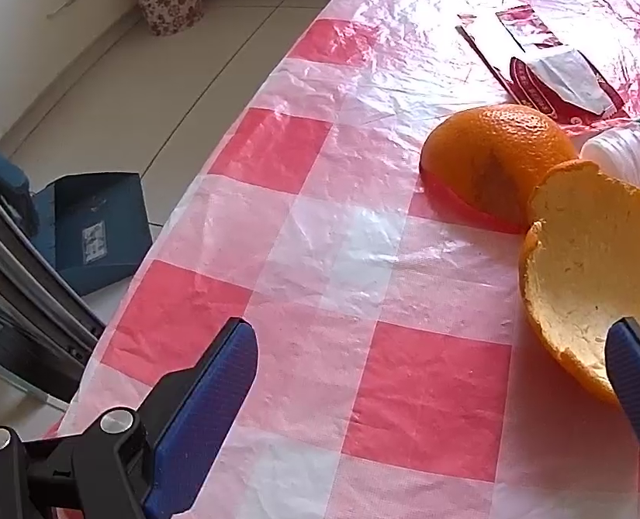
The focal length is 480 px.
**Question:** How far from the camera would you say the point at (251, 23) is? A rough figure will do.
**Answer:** The depth is 120 cm.

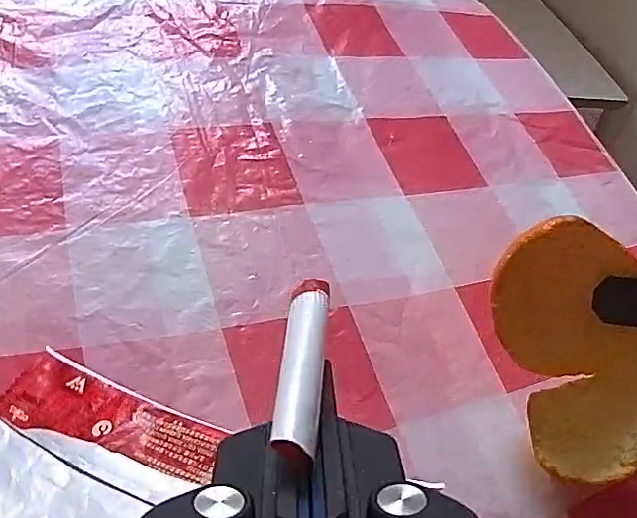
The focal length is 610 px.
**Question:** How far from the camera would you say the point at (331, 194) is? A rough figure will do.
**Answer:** The depth is 29 cm.

